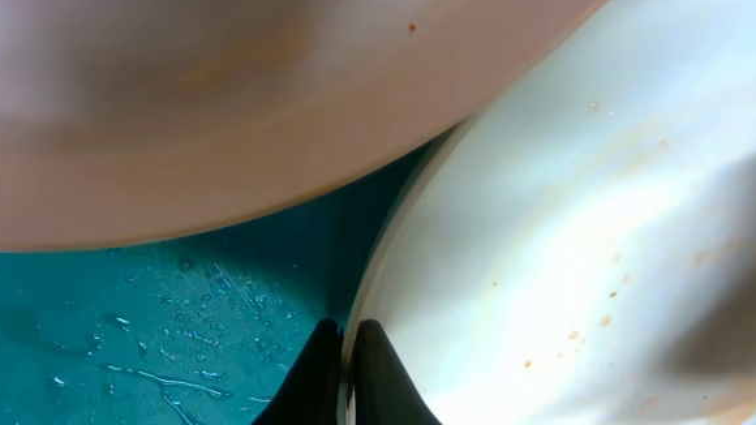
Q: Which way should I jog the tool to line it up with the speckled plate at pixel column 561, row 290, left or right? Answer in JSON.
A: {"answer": "right"}
